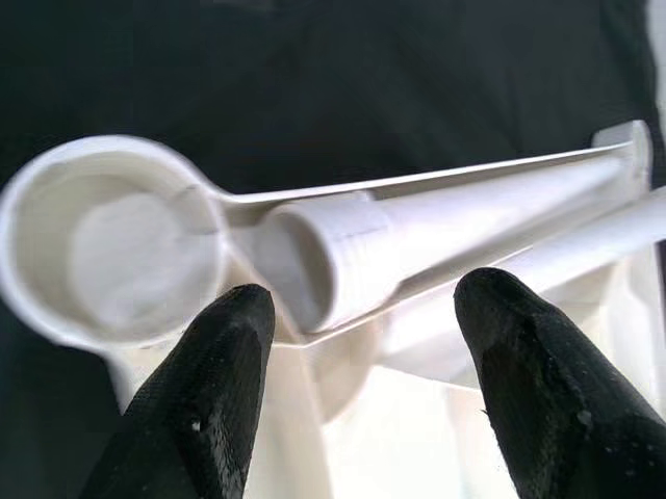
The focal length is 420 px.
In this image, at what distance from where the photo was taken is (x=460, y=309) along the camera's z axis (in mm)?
102

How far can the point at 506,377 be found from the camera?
0.075 metres

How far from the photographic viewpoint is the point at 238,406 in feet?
0.239

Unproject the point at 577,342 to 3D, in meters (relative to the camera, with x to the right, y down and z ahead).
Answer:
(0.039, 0.015, 0.066)

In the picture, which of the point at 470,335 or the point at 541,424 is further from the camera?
the point at 470,335

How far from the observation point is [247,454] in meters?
0.081

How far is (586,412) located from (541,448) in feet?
0.038

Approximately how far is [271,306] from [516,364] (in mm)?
55

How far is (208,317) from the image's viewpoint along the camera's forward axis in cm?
8.0

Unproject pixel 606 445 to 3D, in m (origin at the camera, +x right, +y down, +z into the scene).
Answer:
(0.035, 0.026, 0.054)

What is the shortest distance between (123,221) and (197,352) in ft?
0.281

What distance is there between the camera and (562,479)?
2.39 inches

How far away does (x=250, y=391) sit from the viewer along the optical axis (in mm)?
80

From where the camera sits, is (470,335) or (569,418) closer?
(569,418)

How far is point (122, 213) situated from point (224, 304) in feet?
0.241

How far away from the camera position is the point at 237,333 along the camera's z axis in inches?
3.02

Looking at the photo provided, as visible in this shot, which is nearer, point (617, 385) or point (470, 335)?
point (617, 385)

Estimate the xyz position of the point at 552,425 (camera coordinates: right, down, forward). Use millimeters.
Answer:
(32, 27, 62)

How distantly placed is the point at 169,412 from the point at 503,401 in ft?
0.187

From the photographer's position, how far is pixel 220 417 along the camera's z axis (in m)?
0.064
